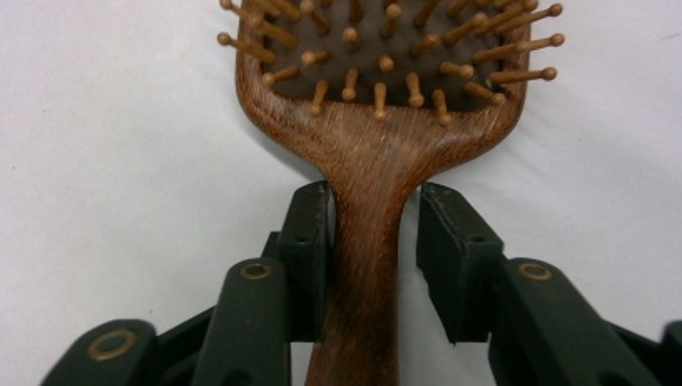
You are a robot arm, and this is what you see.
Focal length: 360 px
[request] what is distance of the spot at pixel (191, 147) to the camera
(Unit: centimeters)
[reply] It's about 11.3 cm away.
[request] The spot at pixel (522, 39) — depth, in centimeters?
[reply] That's 8.5 cm.
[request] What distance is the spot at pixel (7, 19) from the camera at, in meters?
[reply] About 0.118 m.
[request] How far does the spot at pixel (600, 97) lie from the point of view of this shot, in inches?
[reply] I'd estimate 4.5 in.
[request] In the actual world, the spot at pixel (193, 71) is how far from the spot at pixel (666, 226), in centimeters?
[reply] Straight line: 15.6 cm.
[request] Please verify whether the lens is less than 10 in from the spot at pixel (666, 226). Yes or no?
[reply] yes
